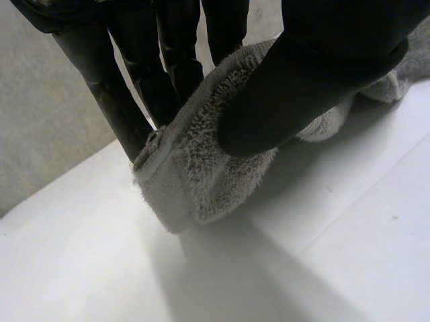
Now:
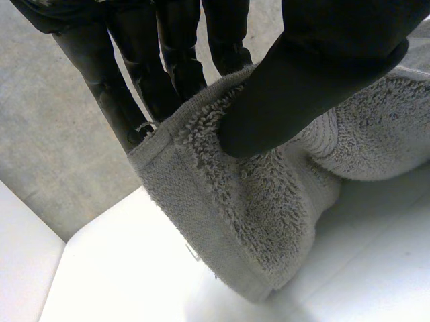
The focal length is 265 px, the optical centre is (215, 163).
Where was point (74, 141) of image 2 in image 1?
[3, 100]
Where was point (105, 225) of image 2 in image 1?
[46, 199]
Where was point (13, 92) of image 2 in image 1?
out of view
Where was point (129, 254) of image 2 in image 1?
[67, 230]
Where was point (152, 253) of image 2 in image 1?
[93, 229]
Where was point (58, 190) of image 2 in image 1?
out of view
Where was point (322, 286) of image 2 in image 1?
[289, 260]
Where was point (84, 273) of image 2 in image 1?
[14, 254]
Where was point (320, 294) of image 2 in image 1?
[286, 270]
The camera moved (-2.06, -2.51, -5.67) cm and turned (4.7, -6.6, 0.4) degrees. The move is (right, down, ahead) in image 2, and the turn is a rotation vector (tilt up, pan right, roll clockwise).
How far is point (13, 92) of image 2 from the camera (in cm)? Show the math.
Match in image 1: out of view, so can't triangulate
Estimated depth ≈ 56.2 cm
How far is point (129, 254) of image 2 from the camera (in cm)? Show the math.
Match in image 1: (67, 230)
Lens distortion: small
Corrected for the turn = (67, 230) rotated by (-4.7, 6.6, -0.4) degrees = (102, 250)
Shift in x = 102 - 129 = -27 px
Pixels from centre = 102 - 215 = -113 px
Depth = (focal length · move right - pixels from centre · move ahead) / shift = (265 · (-2.06) - (-113) · (-5.67)) / (-27) = (-545.9 - 640.71) / (-27) = -1186.61 / (-27) = 43.9 cm
